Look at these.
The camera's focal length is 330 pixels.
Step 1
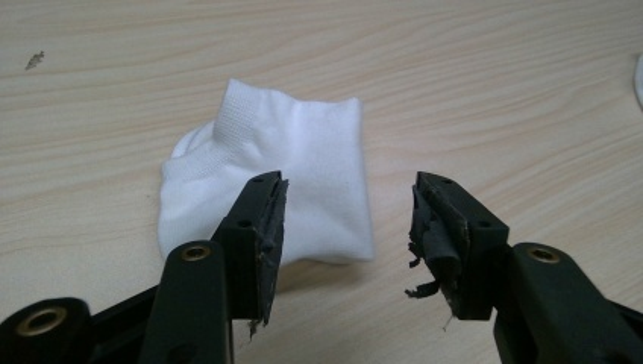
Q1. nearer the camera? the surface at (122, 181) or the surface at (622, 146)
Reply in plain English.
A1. The surface at (122, 181) and the surface at (622, 146) differ in depth, and the closer of them is the surface at (122, 181).

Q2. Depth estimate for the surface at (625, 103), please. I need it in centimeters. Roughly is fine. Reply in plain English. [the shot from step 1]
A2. Measured from the camera, the surface at (625, 103) is 24cm away.

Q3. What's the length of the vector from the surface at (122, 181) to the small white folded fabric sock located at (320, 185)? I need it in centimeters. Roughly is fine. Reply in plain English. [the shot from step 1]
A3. The surface at (122, 181) and the small white folded fabric sock located at (320, 185) are 9cm apart.

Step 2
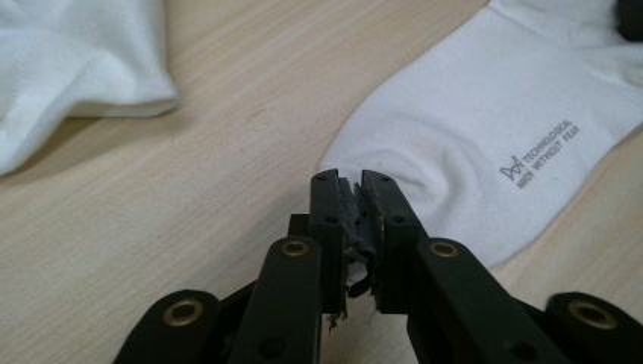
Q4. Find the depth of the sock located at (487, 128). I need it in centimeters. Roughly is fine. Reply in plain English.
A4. The sock located at (487, 128) is at a depth of 13cm.

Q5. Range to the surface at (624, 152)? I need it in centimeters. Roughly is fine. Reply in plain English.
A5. The camera depth at the surface at (624, 152) is 14cm.

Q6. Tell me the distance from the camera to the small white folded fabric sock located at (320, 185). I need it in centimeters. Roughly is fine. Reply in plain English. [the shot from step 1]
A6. From where the picture was taken, the small white folded fabric sock located at (320, 185) is about 14cm away.

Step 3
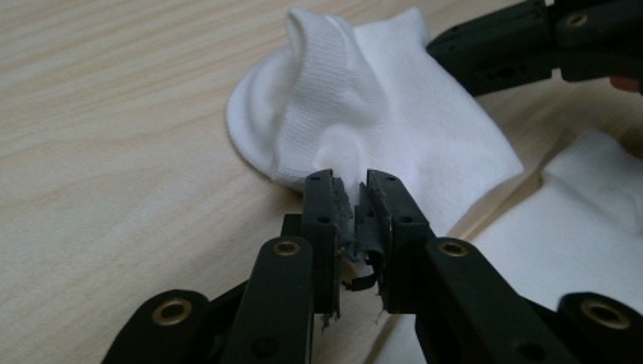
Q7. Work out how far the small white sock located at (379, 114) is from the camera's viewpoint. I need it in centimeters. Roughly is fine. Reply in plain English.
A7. The small white sock located at (379, 114) appears at a camera distance of 11cm.

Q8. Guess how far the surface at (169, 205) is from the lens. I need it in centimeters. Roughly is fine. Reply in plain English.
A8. The camera sees the surface at (169, 205) at a depth of 11cm.

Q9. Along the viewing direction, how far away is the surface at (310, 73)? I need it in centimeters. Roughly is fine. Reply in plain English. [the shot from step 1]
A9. The surface at (310, 73) is at a depth of 21cm.

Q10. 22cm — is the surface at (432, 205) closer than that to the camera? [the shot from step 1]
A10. yes

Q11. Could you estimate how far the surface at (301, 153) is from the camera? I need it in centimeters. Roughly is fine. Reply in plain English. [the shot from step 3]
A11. The surface at (301, 153) is at a depth of 10cm.

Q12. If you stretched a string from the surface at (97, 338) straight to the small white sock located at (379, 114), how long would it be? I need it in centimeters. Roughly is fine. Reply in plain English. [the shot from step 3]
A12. The surface at (97, 338) and the small white sock located at (379, 114) sit about 10cm from each other.

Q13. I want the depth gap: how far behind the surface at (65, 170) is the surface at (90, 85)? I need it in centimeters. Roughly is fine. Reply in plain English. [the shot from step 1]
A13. The range offset of the surface at (90, 85) beyond the surface at (65, 170) is 3cm.

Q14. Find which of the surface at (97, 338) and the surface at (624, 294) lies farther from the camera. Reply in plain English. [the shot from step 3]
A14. Comparing the surface at (97, 338) with the surface at (624, 294), the object at greater depth is the surface at (624, 294).

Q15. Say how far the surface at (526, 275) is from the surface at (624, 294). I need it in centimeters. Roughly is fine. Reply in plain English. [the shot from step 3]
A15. The estimated distance from the surface at (624, 294) to the surface at (526, 275) is 4cm.

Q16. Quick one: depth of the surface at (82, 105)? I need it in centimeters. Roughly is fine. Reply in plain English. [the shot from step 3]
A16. In camera coordinates, the surface at (82, 105) has a depth of 11cm.

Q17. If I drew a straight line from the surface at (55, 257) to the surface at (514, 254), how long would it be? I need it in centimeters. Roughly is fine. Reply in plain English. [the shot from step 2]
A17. The estimated distance from the surface at (514, 254) to the surface at (55, 257) is 15cm.

